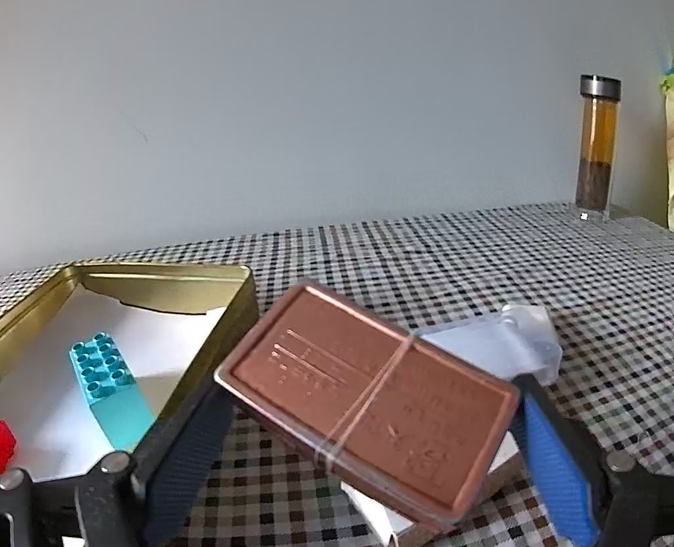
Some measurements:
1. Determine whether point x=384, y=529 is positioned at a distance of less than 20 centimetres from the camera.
yes
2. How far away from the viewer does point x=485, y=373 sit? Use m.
0.098 metres
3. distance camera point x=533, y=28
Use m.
0.455 metres
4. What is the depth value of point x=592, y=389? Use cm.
21.7 centimetres
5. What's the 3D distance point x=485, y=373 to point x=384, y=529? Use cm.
8.4 centimetres
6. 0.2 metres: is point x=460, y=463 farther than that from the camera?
no
